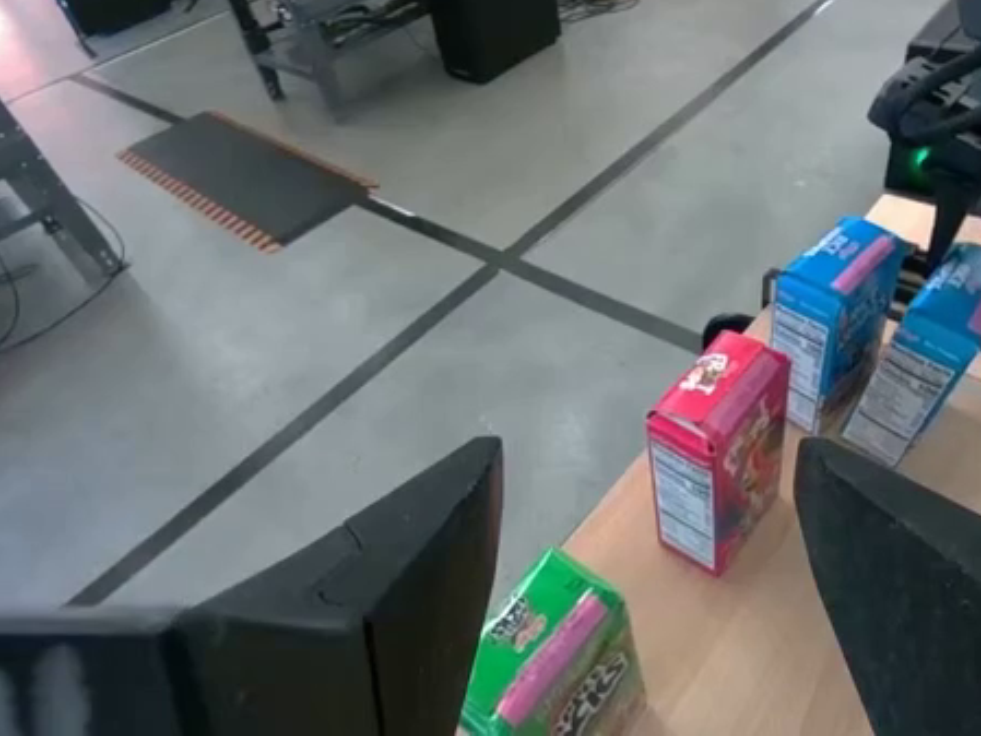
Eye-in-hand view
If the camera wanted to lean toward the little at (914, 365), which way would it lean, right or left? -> right
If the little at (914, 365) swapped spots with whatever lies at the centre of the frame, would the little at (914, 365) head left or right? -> left
